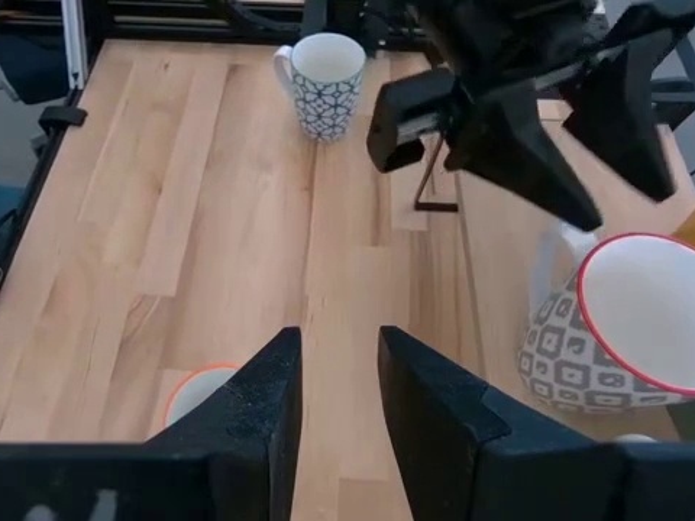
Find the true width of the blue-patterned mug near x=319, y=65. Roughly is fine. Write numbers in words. Nine centimetres
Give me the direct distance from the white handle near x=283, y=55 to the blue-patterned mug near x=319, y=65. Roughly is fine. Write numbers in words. Four centimetres
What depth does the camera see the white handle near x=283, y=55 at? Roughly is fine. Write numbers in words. Fifty-five centimetres
